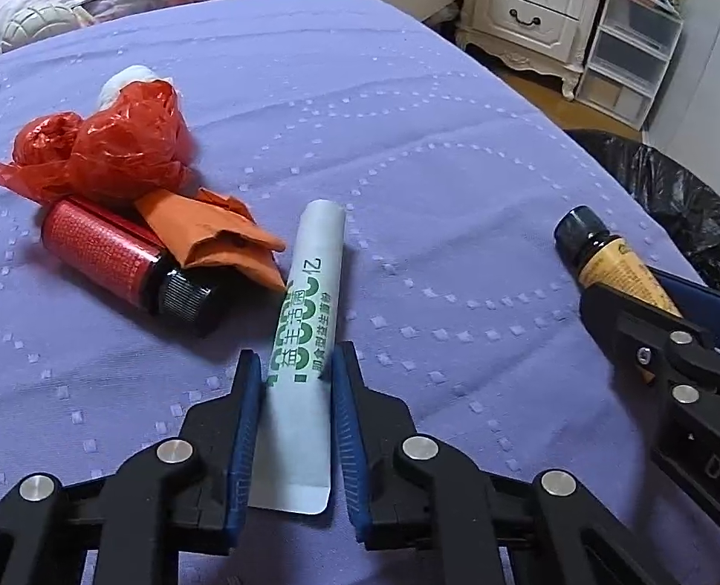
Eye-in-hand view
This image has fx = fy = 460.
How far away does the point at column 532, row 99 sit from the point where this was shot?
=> 1549 millimeters
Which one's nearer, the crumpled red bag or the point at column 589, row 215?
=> The crumpled red bag
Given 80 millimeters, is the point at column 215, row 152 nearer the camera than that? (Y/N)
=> N
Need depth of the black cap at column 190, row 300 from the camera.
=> 123 millimeters
